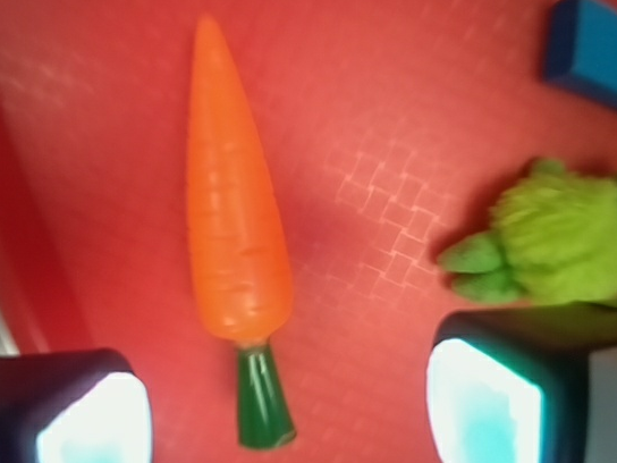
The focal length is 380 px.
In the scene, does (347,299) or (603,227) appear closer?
(603,227)

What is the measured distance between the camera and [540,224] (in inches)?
4.17

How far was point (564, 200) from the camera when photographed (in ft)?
0.35

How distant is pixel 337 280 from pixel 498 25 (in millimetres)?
101

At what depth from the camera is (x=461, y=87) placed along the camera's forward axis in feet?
0.40

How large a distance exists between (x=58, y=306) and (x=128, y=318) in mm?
23

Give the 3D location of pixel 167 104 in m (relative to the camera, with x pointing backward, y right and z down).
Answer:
(-0.115, -0.045, -0.040)

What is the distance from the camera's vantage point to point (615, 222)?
0.10 m

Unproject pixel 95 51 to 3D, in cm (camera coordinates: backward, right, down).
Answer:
(-11.1, -6.8, -5.7)

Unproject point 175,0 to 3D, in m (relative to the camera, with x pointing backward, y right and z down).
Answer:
(-0.111, -0.042, -0.073)

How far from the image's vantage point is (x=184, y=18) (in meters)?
0.11

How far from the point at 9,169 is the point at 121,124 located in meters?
0.04

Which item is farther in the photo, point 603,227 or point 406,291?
point 406,291

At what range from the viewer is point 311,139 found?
121 mm

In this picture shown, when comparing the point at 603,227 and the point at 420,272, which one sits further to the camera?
the point at 420,272

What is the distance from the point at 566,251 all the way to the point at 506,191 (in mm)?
33

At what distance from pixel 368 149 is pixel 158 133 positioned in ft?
0.22

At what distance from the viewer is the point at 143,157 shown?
0.12 metres

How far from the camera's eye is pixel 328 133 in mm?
121

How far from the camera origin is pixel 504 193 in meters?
0.12

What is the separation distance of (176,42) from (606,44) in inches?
5.42
